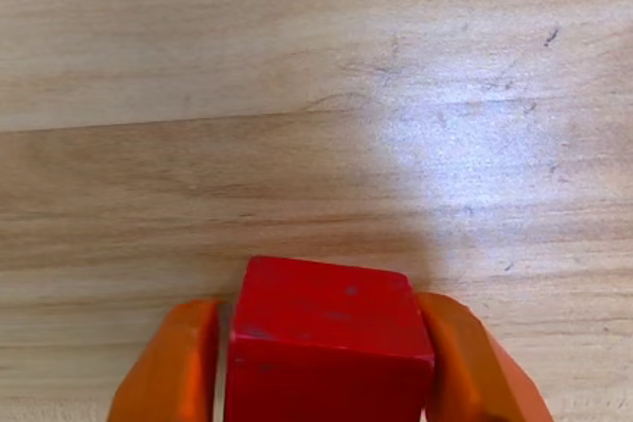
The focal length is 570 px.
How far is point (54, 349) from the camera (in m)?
0.160
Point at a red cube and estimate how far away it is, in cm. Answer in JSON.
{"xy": [330, 360], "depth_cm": 11.0}
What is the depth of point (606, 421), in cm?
16.1
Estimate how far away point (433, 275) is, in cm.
14.5
